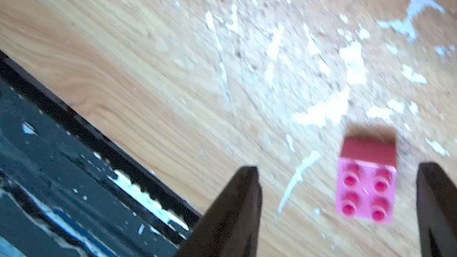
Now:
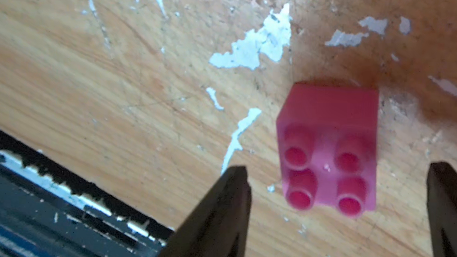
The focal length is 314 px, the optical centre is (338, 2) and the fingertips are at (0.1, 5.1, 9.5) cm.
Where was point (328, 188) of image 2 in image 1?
[365, 205]
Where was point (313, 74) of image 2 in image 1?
[357, 133]
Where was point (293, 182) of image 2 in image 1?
[345, 198]
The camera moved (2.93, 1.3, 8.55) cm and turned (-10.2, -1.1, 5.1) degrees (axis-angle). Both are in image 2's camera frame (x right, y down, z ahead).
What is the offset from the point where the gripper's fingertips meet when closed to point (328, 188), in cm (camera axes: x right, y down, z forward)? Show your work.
In image 1: (365, 205)
Lens distortion: small, but non-square pixels can throw off triangulation
Depth by eye ~ 10.1 cm
Right of the camera ~ -0.3 cm
Down from the camera ~ 5.6 cm
From the fingertips = (right, down, depth) - fingertips = (-0.3, 5.6, 10.1) - (0.1, 5.1, 9.5) = (-0.4, 0.5, 0.6) cm
Between the fingers? yes
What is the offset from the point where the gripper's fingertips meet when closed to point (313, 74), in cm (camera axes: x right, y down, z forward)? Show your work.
In image 1: (357, 133)
Lens distortion: small
Corrected for the turn = (357, 133) rotated by (10.2, 1.1, -5.1) degrees = (370, 69)
Disparity in x = 370 - 313 = 57 px
Pixels from centre = 370 - 338 = 32 px
Depth = (focal length * move right - pixels from centre * move ahead) / disparity = (314 * 2.93 - 32 * 8.55) / 57 = (920.02 - 273.6) / 57 = 646.42 / 57 = 11.3 cm
Right of the camera ~ -0.9 cm
Down from the camera ~ 2.4 cm
From the fingertips = (right, down, depth) - fingertips = (-0.9, 2.4, 11.3) - (0.1, 5.1, 9.5) = (-1.0, -2.7, 1.8) cm
Between the fingers? no
